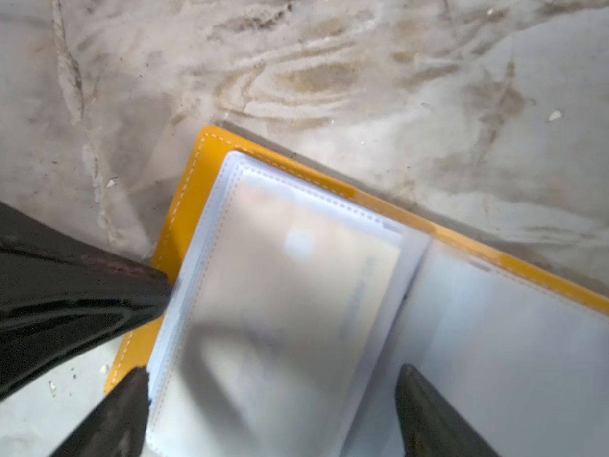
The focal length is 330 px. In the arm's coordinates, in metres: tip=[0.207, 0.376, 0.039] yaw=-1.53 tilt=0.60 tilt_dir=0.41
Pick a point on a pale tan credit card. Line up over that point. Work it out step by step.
Pale tan credit card: pixel (293, 282)
Where the gripper would land: (277, 369)
Error right in the image: about 0.006 m
Error up in the image: about 0.026 m
Image right, in the arm's axes = (cos(yaw), sin(yaw)) = (cos(-1.53), sin(-1.53)) = (0.041, -0.999)
Image up, in the arm's axes = (-sin(yaw), cos(yaw)) = (0.999, 0.041)
Move = error right * image right + error up * image up = 0.006 * (0.041, -0.999) + 0.026 * (0.999, 0.041) = (0.026, -0.005) m
New position = tip + move = (0.207, 0.376) + (0.026, -0.005) = (0.233, 0.371) m
Length of the move = sqrt(0.026^2 + (-0.005)^2) = 0.026 m
Lined up already (within 0.02 m)? 0.026 >= 0.02, so no
